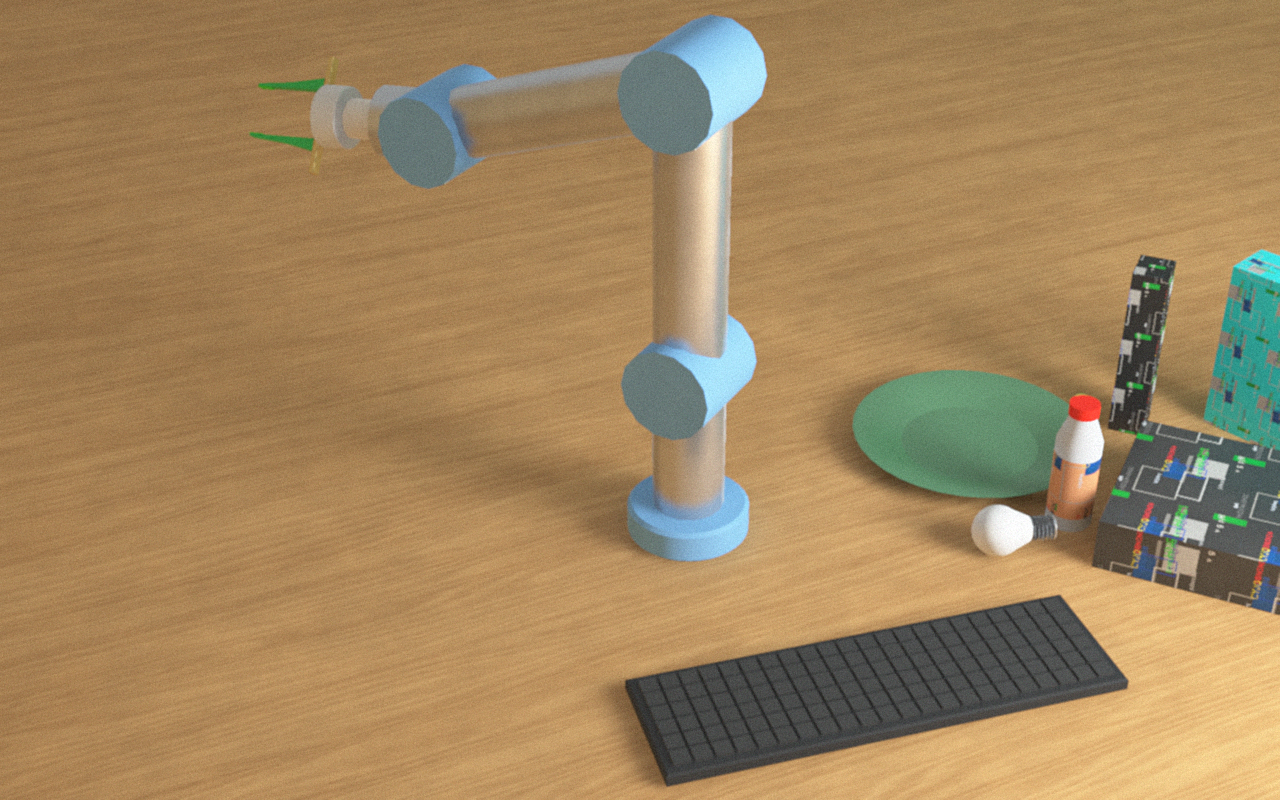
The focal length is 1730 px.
* **the surface at column 1241, row 369 camera depth:** 188 cm
* **the bulb seen at column 1009, row 529 camera depth:** 170 cm
* **depth of the bottle seen at column 1076, row 466:** 173 cm
* **further back: the surface at column 30, row 55 or the box seen at column 1141, row 343:** The surface at column 30, row 55
* **the surface at column 1187, row 349 vs the surface at column 443, row 152 farther:** The surface at column 1187, row 349
* **camera depth of the plate seen at column 962, row 432:** 192 cm
* **deeper object, the surface at column 983, row 536 vs the surface at column 926, row 372:** The surface at column 926, row 372
* **depth to the surface at column 1097, row 430:** 172 cm
